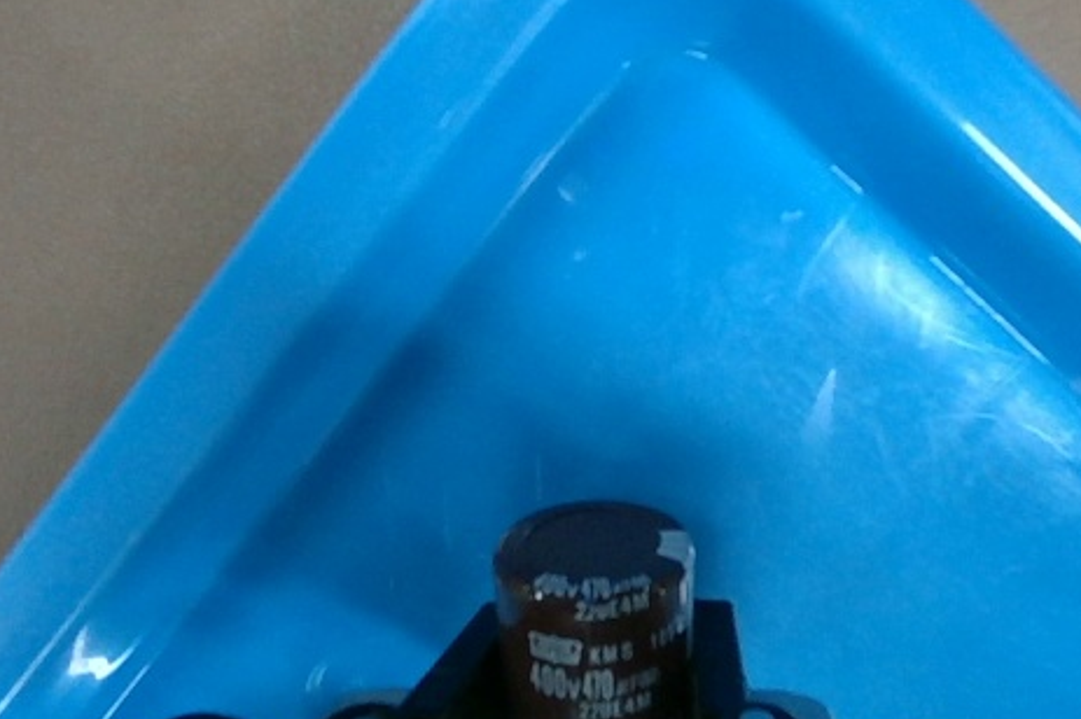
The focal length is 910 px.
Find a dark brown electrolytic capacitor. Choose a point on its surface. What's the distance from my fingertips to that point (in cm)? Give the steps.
Where the fingertips would meet: at (599, 683), depth ≈ 16.4 cm
Dark brown electrolytic capacitor: at (594, 650), depth ≈ 12.5 cm
Ahead = object depth − fingertip depth = 12.5 − 16.4 = -3.9 cm
Right of the fingertips ≈ 0.2 cm
Down from the fingertips ≈ -2.0 cm
Total distance = √(ahead² + right² + down²) = √((-3.9)² + 0.2² + (-2.0)²) = 4.4 cm
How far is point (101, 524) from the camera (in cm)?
12.8
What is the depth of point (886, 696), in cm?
17.0
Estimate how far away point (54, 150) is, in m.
0.145
